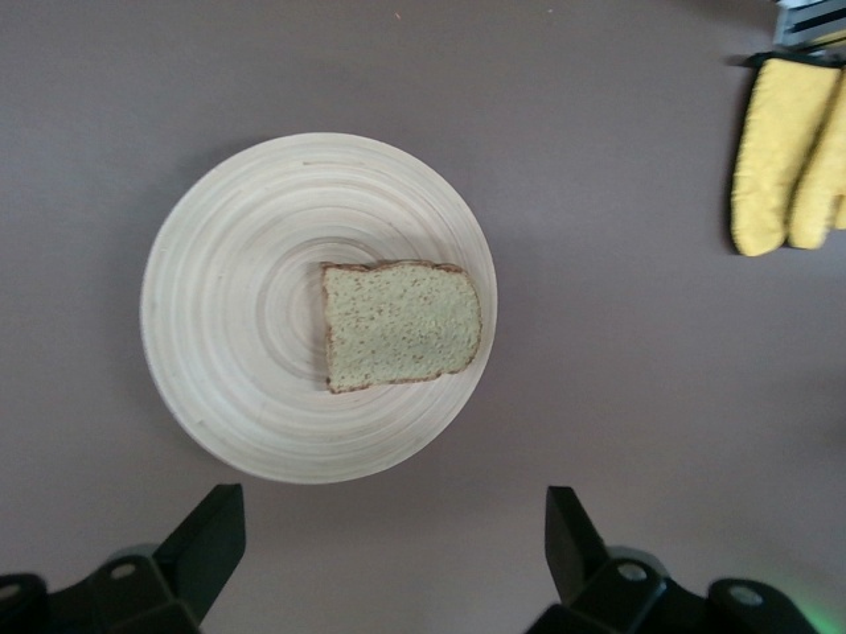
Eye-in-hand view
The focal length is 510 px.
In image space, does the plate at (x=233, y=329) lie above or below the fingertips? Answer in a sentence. In the 2D image, the plate at (x=233, y=329) is above the fingertips.
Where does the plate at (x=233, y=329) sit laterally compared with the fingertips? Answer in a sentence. The lateral shift required before the jaws line up with the plate is 15.1cm left.
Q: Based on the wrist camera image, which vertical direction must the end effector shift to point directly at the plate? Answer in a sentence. To point right at the plate, the image-frame shift for the gripper is up.
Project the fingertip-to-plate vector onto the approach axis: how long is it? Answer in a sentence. Along the tool axis, the plate sits beyond the tool tip by 26.4cm.
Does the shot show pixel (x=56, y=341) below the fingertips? No.
